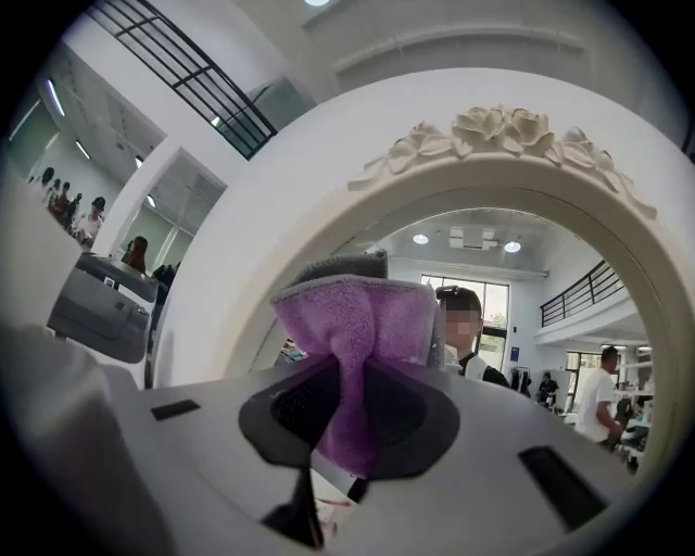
Of the two, pixel column 338, row 316 and pixel column 280, row 262, which is closest to the camera?
[A] pixel column 338, row 316 [B] pixel column 280, row 262
-> [A]
Is pixel column 401, row 216 or pixel column 300, row 317 the nearer one?
[A] pixel column 300, row 317 [B] pixel column 401, row 216
-> [A]
How far away does pixel column 340, row 185 sit from the point where this was shot?
[A] 35.7 centimetres [B] 3.8 centimetres [C] 8.0 centimetres [D] 16.9 centimetres
-> [D]
Using depth, how far is pixel column 338, row 316 from pixel column 327, row 365?
[A] 6.3 centimetres [B] 3.1 centimetres
-> [B]
Could you tell me how far apart pixel column 280, row 262 and pixel column 300, row 317 really are?
[A] 3.1 centimetres [B] 4.7 centimetres [C] 7.2 centimetres [D] 2.0 centimetres
-> [C]
the depth at pixel column 327, row 365?
[A] 9.1 centimetres [B] 13.6 centimetres
-> [A]
How far back from the lens is pixel column 338, row 289?
[A] 3.6 centimetres [B] 2.1 centimetres [C] 10.5 centimetres [D] 6.1 centimetres
-> [C]
